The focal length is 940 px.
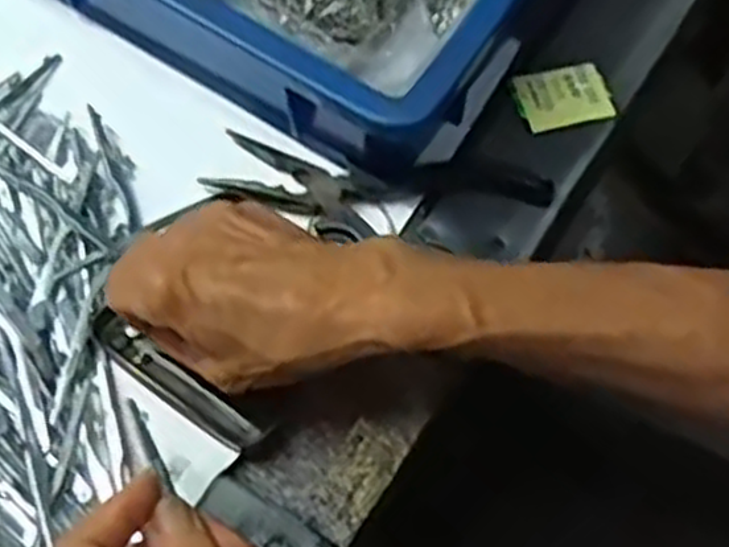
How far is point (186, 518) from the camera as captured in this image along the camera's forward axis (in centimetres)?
31.8

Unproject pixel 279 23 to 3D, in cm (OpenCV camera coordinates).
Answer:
(-4.2, -12.3, 46.7)

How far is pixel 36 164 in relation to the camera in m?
0.442

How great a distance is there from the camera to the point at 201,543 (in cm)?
30.4

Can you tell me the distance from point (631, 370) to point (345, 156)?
0.181 meters

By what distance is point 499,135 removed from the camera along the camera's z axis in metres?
0.467

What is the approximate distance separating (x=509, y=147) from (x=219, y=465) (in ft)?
0.675

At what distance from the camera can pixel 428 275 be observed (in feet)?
1.148

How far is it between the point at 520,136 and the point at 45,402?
0.255m

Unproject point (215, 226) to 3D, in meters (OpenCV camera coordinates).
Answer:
(-0.057, -0.018, 0.361)

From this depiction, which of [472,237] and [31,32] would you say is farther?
[31,32]

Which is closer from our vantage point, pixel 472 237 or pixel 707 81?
pixel 472 237

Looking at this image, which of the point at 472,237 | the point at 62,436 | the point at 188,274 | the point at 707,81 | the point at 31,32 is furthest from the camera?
the point at 707,81

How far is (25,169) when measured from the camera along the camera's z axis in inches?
17.29

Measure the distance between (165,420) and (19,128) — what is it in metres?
0.174

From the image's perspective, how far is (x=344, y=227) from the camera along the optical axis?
43.0 centimetres

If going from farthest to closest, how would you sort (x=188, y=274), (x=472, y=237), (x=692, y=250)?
1. (x=692, y=250)
2. (x=472, y=237)
3. (x=188, y=274)

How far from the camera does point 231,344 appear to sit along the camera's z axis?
0.343 m

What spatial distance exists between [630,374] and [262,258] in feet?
0.471

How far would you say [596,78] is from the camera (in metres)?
0.481

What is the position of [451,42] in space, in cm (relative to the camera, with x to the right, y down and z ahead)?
(3.6, -9.7, 40.0)

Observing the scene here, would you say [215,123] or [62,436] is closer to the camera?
[62,436]

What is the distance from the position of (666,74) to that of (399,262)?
114.7cm
